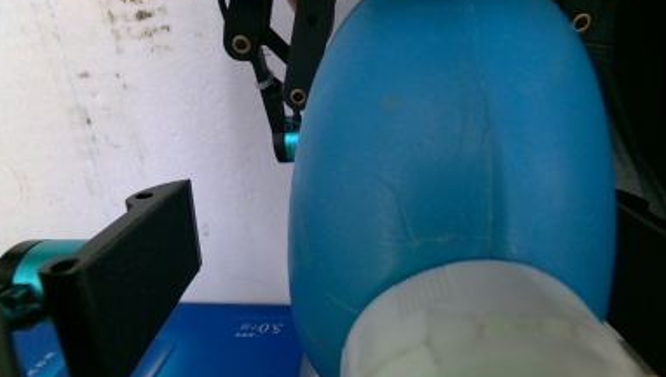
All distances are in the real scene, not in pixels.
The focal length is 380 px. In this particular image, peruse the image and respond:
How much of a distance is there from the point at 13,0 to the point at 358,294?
1.018ft

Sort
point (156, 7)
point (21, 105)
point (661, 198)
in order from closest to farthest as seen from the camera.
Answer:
point (156, 7) < point (21, 105) < point (661, 198)

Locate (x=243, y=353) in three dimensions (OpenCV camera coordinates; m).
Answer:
(-0.062, 0.115, 0.265)

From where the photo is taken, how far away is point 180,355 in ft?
0.867

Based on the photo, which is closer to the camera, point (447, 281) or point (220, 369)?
point (447, 281)

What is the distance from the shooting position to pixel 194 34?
24.7 centimetres

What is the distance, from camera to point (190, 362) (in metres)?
0.258

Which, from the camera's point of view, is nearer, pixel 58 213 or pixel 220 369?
pixel 220 369

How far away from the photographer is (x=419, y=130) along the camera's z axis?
0.051 m

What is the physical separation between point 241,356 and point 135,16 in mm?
236

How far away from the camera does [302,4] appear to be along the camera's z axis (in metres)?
0.107

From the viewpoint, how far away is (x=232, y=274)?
30.8cm

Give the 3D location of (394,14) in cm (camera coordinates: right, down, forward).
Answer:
(0.9, -2.6, 5.5)

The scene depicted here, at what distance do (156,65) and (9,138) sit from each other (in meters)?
0.127

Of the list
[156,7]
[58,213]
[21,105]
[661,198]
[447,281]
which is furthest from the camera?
[661,198]

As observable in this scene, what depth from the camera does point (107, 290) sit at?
0.213 feet

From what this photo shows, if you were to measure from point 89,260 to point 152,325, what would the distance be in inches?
0.98

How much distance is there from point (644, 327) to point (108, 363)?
98 mm

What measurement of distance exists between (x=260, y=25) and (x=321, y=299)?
0.086 metres

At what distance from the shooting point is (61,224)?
0.987 ft

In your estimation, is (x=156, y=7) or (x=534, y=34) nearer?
(x=534, y=34)

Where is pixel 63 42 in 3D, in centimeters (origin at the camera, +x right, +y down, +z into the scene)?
(-17.8, -9.6, 25.3)

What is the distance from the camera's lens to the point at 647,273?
7.0 centimetres
